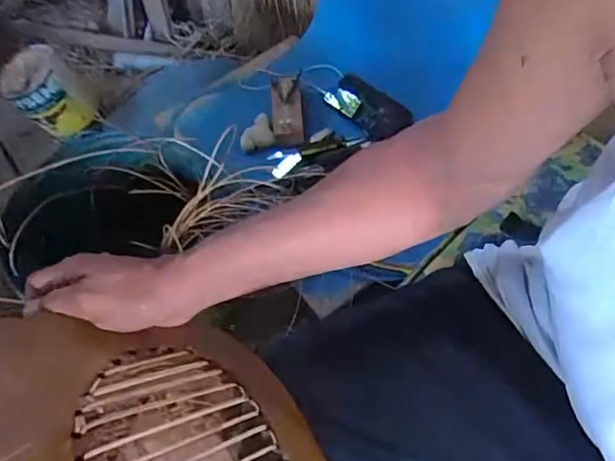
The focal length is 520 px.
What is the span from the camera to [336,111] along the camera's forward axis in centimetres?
97.4

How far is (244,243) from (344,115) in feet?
2.04

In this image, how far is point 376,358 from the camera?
17.96 inches

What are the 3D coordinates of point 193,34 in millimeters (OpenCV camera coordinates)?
(-324, -563, 1499)

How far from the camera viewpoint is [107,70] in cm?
166.5

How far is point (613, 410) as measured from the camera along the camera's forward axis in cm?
30.2

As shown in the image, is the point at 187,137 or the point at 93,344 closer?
the point at 93,344

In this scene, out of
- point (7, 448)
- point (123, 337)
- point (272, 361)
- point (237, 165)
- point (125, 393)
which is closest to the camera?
point (7, 448)

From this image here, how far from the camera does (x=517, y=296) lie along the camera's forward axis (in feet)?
1.39

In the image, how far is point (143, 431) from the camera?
0.35m

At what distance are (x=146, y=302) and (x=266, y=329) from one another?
0.45 m

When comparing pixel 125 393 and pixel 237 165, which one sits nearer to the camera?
pixel 125 393

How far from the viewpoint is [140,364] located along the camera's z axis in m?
0.39

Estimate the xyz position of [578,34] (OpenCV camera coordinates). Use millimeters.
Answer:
(108, -78, 198)

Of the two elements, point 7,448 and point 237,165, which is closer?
point 7,448

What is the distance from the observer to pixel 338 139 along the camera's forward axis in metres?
0.90

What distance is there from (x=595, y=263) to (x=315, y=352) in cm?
26.6

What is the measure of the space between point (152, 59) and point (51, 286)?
4.198 feet

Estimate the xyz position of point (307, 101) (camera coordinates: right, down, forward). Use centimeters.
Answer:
(0.3, -24.5, 98.0)

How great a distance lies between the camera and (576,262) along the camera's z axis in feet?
0.94

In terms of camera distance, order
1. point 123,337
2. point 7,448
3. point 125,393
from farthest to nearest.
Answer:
point 123,337, point 125,393, point 7,448

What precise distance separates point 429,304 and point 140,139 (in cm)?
55.9

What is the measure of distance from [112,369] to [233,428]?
9.8 centimetres
